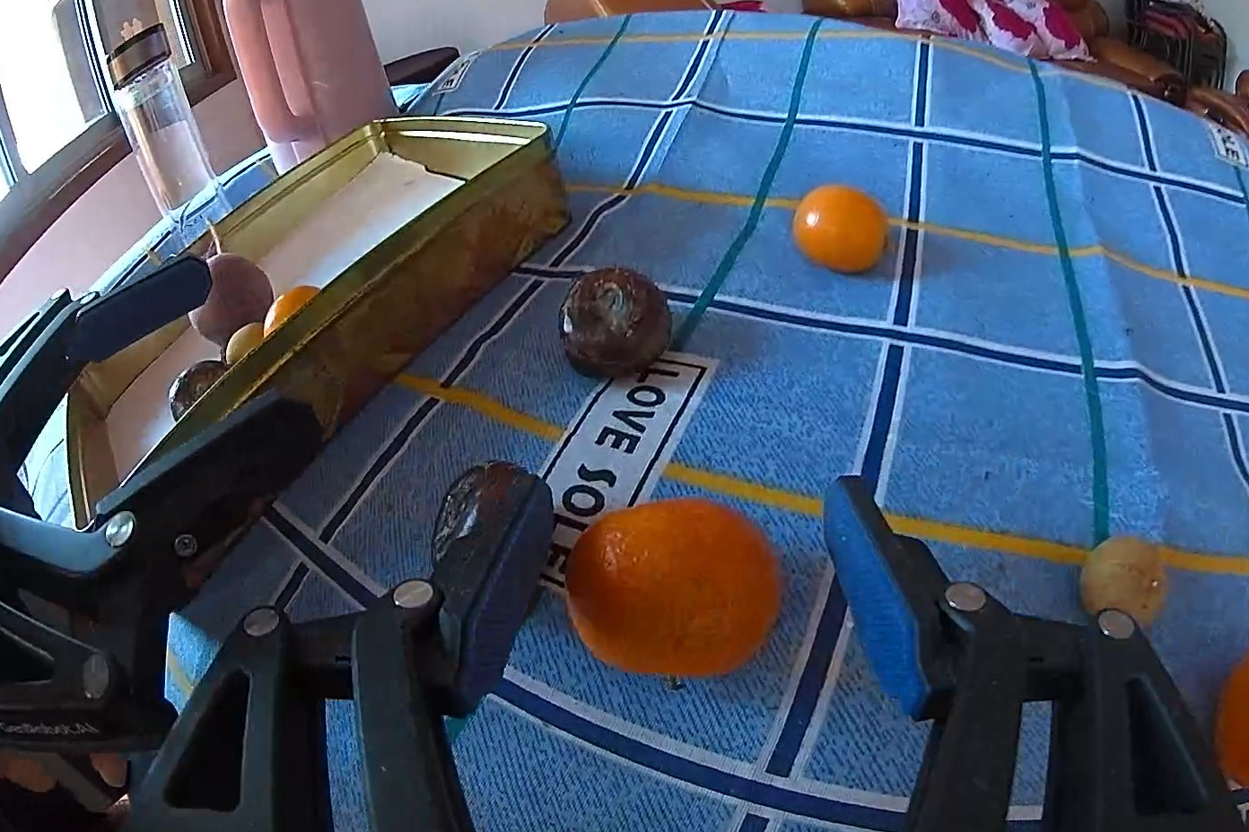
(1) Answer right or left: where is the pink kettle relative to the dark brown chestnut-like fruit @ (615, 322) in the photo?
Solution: left
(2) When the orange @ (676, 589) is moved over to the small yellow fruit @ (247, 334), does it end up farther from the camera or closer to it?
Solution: farther
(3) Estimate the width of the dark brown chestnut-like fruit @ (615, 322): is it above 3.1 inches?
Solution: no
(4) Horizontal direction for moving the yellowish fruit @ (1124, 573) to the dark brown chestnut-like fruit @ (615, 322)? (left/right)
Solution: left
